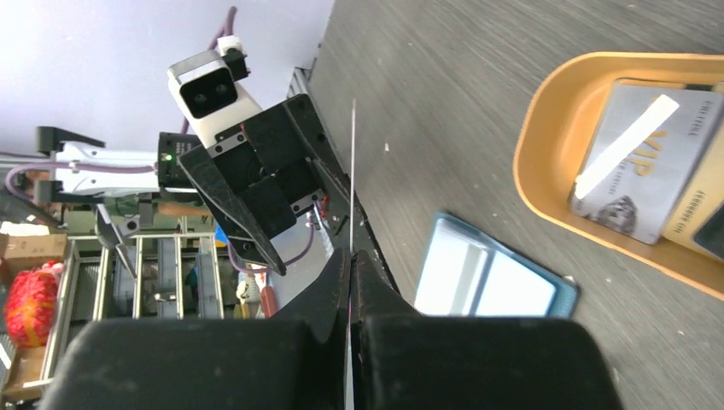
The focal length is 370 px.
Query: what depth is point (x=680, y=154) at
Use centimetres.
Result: approximately 19.8 cm
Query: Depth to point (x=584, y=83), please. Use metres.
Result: approximately 0.235 m
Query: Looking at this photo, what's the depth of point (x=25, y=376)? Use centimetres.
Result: approximately 294.8 cm
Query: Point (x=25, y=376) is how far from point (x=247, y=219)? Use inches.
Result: approximately 155.7 in
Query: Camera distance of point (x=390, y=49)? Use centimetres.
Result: approximately 47.7 cm
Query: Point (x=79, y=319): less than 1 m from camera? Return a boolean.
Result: false
